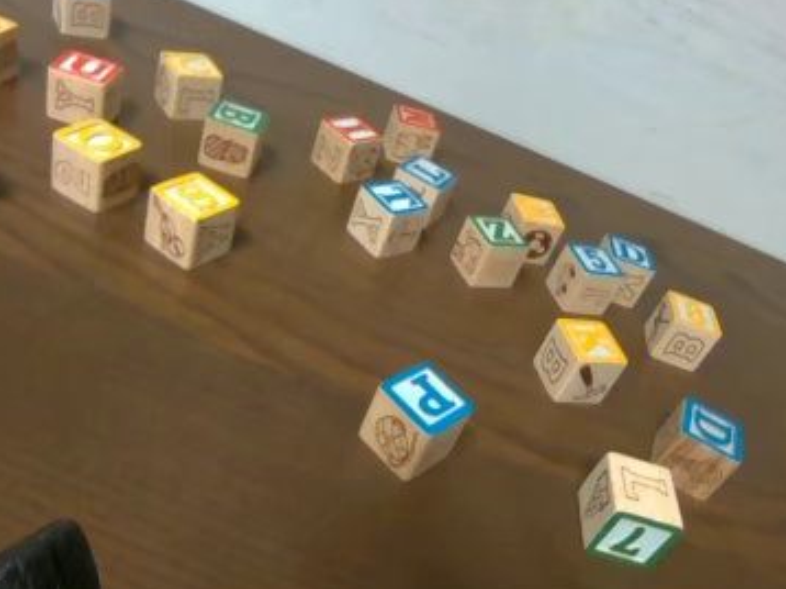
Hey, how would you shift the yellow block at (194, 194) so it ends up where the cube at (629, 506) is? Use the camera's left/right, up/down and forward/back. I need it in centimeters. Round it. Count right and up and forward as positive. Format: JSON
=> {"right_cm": 19, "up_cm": -13, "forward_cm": -6}
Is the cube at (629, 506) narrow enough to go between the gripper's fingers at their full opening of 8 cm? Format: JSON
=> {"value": true}
